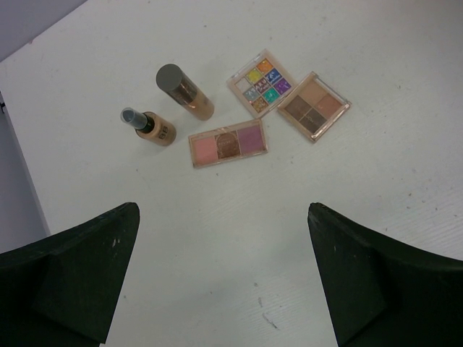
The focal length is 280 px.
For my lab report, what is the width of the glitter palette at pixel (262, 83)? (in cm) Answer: Around 7.2 cm, I'd say.
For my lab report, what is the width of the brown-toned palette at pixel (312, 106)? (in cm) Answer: Around 6.7 cm, I'd say.
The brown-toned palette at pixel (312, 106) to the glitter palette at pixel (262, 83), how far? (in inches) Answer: That's roughly 2.9 in.
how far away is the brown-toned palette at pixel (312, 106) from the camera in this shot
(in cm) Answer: The camera is 36.5 cm from the brown-toned palette at pixel (312, 106).
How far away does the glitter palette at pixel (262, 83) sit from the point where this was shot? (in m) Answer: That's 0.384 m.
